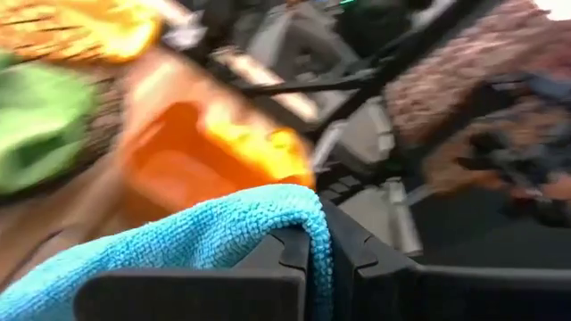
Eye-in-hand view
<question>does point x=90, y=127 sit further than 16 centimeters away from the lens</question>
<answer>yes</answer>
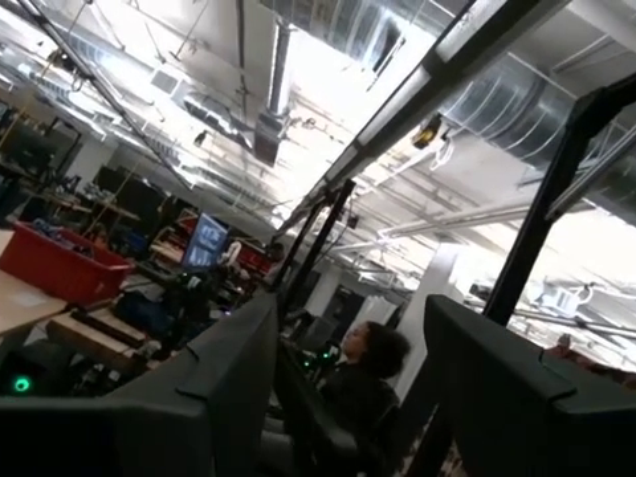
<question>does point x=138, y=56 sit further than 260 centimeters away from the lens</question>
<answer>yes</answer>
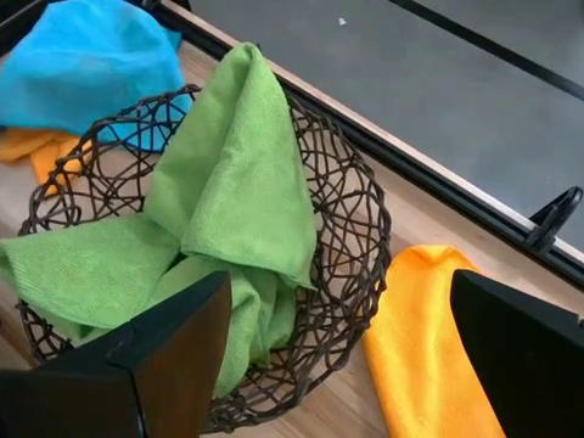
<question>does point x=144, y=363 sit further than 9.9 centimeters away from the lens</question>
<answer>no</answer>
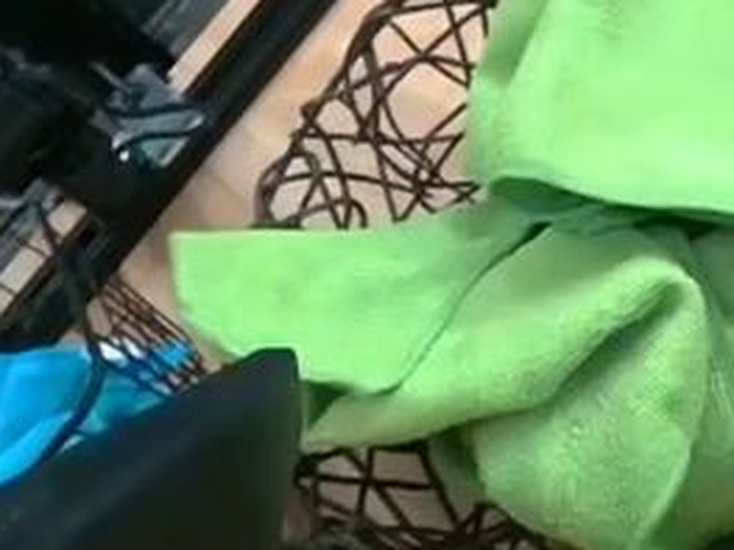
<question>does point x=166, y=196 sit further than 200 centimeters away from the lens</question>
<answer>no</answer>
